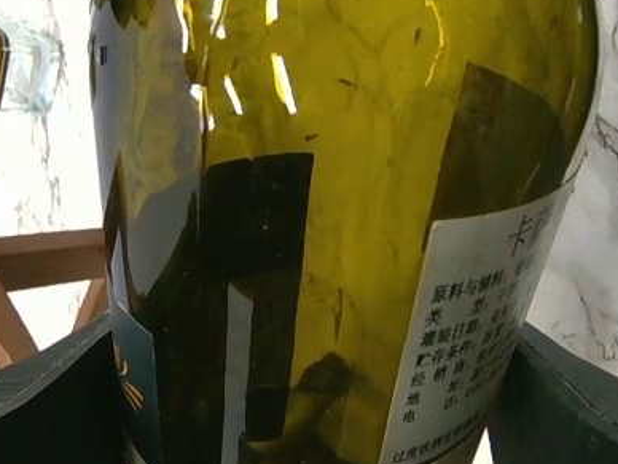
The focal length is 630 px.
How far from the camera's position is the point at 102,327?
126mm

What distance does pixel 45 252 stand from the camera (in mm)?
343

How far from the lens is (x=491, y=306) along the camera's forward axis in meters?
0.087

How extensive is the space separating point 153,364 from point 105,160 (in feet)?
0.098

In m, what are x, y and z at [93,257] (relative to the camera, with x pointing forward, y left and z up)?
(0.365, 0.124, -0.015)

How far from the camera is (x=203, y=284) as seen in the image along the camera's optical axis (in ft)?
0.268

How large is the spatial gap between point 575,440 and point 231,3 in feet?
0.230

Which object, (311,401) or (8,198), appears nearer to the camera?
(311,401)

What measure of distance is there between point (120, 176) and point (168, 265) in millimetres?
14

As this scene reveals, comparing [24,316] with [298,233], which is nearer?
[298,233]

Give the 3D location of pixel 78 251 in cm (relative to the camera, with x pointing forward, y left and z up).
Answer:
(35.8, 12.9, -1.1)

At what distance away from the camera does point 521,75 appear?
0.074 meters

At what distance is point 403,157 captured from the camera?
72 mm

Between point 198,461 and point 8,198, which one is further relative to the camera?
point 8,198

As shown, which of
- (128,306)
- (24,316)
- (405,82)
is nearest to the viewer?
(405,82)

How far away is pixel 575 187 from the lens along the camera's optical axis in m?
0.240

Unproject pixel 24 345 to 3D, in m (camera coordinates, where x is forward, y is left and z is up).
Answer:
(0.294, 0.131, -0.052)

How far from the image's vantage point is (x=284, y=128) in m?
0.071

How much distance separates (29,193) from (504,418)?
0.509 metres

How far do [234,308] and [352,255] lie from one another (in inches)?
0.67

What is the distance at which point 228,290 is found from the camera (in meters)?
0.080

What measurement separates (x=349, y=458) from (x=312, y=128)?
4.9 centimetres

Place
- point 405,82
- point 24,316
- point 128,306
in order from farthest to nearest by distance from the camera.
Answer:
point 24,316 > point 128,306 > point 405,82
